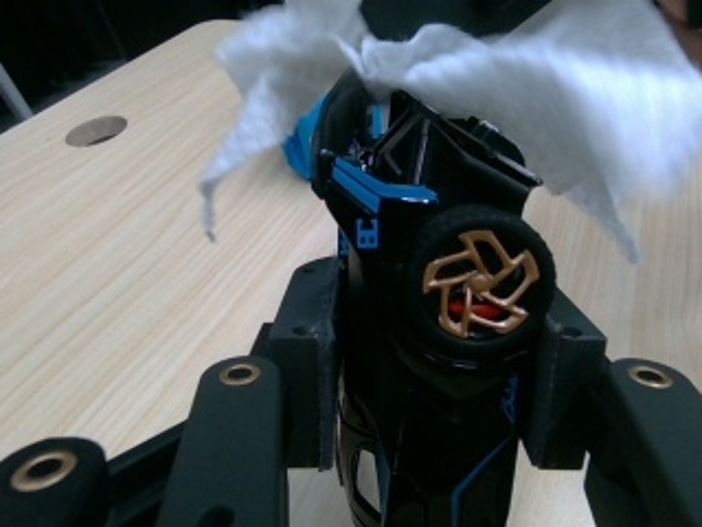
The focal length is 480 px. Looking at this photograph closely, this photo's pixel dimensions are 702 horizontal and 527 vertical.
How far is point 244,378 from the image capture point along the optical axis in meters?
0.072

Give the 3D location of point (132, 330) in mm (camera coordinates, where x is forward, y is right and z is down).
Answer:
(243, -109, 34)

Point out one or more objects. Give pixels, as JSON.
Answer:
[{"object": "wipe", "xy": [567, 88]}]

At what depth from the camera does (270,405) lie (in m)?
0.064

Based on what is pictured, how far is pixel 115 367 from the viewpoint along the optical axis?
0.749 ft

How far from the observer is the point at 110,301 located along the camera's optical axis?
10.22 inches

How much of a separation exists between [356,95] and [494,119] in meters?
0.025

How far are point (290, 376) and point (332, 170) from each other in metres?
0.036

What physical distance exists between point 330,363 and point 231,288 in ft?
0.617

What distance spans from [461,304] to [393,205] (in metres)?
0.019

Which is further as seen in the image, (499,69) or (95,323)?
(95,323)

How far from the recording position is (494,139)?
8.1 centimetres

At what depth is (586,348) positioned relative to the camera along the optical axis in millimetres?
72

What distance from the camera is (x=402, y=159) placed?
0.081 meters

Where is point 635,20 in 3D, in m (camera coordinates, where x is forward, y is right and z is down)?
(0.094, 0.058, -0.050)

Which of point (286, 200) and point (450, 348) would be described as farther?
point (286, 200)

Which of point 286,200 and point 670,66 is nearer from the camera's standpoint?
point 670,66

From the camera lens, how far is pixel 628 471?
58 mm
